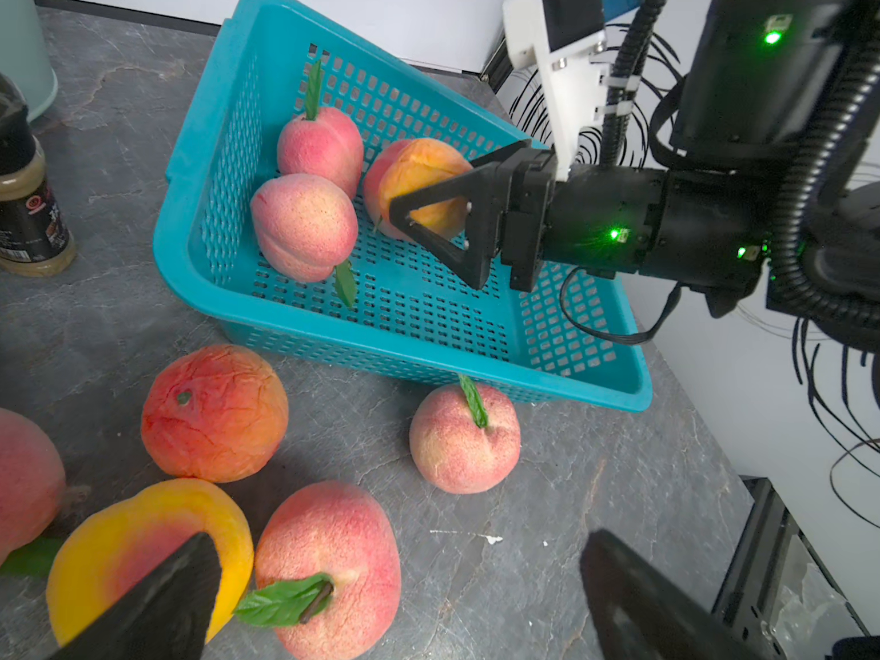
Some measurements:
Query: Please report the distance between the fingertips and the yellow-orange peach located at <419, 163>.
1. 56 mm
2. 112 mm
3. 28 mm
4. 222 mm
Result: 4.
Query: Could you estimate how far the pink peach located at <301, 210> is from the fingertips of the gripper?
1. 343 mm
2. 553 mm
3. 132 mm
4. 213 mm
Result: 4.
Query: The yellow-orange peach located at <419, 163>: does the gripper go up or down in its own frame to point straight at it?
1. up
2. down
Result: 1.
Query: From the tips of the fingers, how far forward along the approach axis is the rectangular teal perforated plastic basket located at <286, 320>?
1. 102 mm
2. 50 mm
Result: 1.
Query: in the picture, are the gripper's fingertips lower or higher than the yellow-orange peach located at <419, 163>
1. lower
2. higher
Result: 1.
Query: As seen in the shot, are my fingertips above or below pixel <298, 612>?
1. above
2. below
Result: 1.
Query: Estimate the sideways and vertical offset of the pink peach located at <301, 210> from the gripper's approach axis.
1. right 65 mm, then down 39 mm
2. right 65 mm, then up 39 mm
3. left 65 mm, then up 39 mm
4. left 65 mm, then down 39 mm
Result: 3.
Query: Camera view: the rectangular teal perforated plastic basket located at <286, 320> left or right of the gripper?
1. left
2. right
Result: 1.
